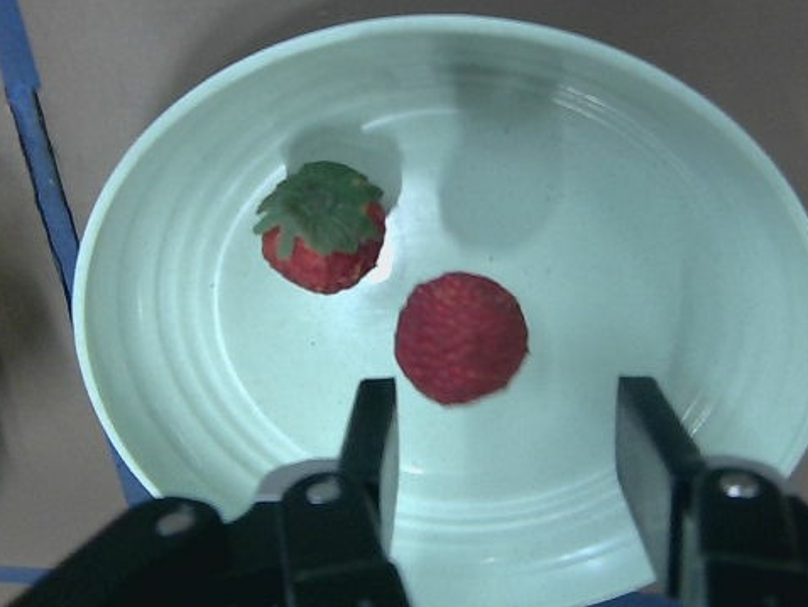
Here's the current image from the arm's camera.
Moving sideways, through which edge could the plate at (546, 164) leave the frame only after the longer trip: left or right?
Answer:
left
If the plate at (546, 164) were shoved to the right across the picture, would it head toward the edge or the middle?
Answer:
the edge
